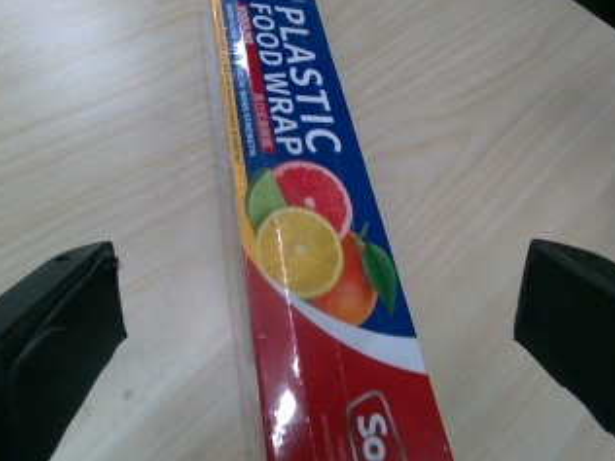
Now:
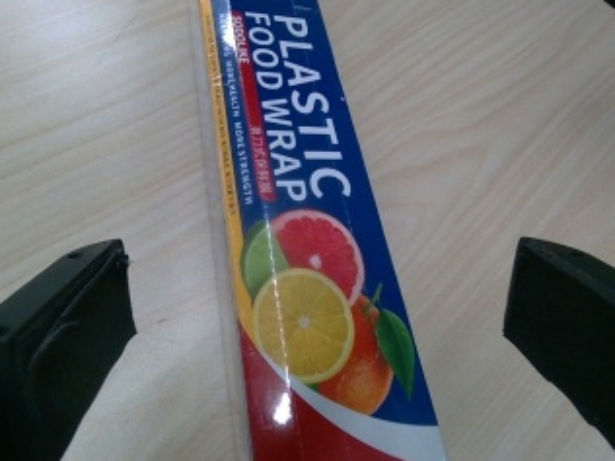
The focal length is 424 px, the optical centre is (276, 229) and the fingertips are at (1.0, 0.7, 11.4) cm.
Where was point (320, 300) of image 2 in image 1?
[313, 233]
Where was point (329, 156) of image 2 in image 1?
[323, 120]
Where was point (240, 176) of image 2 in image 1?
[245, 133]
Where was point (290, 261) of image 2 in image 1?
[287, 201]
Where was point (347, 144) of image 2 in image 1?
[338, 111]
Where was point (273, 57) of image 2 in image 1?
[274, 39]
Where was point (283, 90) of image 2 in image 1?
[282, 66]
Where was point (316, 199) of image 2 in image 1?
[311, 153]
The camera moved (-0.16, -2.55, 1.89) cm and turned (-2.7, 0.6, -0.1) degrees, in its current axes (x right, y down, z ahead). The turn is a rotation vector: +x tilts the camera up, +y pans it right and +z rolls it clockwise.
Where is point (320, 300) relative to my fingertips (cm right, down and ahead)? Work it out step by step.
Match in image 1: (313, 233)
Lens distortion: small
With the camera's turn undone = (313, 233) rotated by (2.7, -0.6, 0.1) degrees = (309, 213)
Shift in y = 213 - 300 = -87 px
Pixels from centre = 213 - 229 = -16 px
Depth = (focal length × move down - pixels from centre × move ahead) / shift = (424 × (-2.55) - (-16) × 1.89) / (-87) = (-1081.2 - (-30.24)) / (-87) = -1050.96 / (-87) = 12.1 cm
Right of the camera = (x - centre x) × depth / focal length = (320 - 276) × 12.1 / 424 = 1.3 cm
Down from the camera = (y - centre y) × depth / focal length = (300 - 229) × 12.1 / 424 = 2.0 cm
From the fingertips = (right, down, depth) - fingertips = (1.3, 2.0, 12.1) - (1.0, 0.7, 11.4) = (0.3, 1.3, 0.7) cm
Between the fingers? maybe
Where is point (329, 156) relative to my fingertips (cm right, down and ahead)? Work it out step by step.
Match in image 1: (323, 120)
Lens distortion: small
With the camera's turn undone = (323, 120) rotated by (2.7, -0.6, 0.1) degrees = (319, 99)
Shift in y = 99 - 156 = -57 px
Pixels from centre = 99 - 229 = -130 px
Depth = (focal length × move down - pixels from centre × move ahead) / shift = (424 × (-2.55) - (-130) × 1.89) / (-57) = (-1081.2 - (-245.7)) / (-57) = -835.5 / (-57) = 14.7 cm
Right of the camera = (x - centre x) × depth / focal length = (329 - 276) × 14.7 / 424 = 1.8 cm
Down from the camera = (y - centre y) × depth / focal length = (156 - 229) × 14.7 / 424 = -2.5 cm
From the fingertips = (right, down, depth) - fingertips = (1.8, -2.5, 14.7) - (1.0, 0.7, 11.4) = (0.8, -3.2, 3.3) cm
Between the fingers? no
